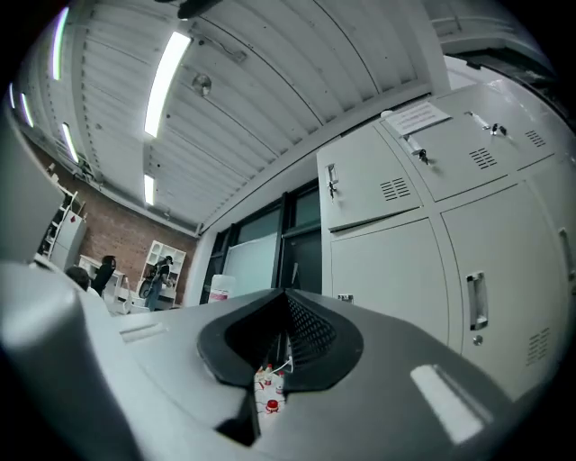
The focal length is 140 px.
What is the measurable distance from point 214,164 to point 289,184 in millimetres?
1264

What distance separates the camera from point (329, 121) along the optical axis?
4.224 feet

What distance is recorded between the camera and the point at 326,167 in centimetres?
50.1

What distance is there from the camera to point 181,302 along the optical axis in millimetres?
3033

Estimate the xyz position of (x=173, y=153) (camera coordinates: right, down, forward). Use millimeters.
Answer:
(-1862, -1189, 1657)

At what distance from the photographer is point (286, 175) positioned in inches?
67.18

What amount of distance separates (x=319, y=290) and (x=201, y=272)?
10.227 feet

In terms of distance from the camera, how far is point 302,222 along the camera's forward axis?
1.762 meters

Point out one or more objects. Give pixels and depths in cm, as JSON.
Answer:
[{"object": "lockers", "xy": [396, 262], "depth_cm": 24.9}]

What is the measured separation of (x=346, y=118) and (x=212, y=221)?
345.0 cm

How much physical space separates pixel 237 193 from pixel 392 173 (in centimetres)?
259.1

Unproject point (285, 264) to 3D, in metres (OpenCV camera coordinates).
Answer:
(-0.024, 0.432, 1.522)

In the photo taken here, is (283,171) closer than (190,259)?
Yes

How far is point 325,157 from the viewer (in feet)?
1.791

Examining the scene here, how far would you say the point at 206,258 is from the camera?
321.3 cm

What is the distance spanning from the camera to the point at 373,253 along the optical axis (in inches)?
11.59

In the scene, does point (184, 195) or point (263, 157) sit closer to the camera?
point (263, 157)

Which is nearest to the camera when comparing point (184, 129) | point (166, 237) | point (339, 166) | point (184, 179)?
point (339, 166)
